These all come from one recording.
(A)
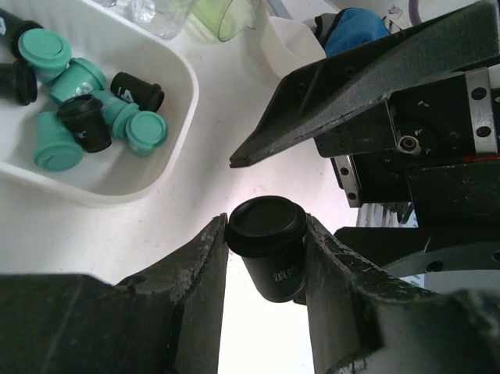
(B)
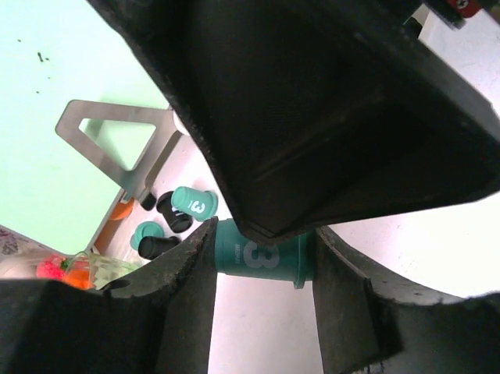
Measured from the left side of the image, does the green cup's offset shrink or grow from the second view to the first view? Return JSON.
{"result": "shrink"}
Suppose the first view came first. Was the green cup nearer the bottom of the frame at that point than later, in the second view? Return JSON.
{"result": "no"}
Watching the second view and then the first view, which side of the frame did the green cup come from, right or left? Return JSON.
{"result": "right"}
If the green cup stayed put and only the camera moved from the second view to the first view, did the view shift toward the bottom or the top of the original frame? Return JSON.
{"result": "the bottom"}
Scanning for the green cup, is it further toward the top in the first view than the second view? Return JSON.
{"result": "yes"}
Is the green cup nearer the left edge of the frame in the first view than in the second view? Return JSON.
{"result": "yes"}
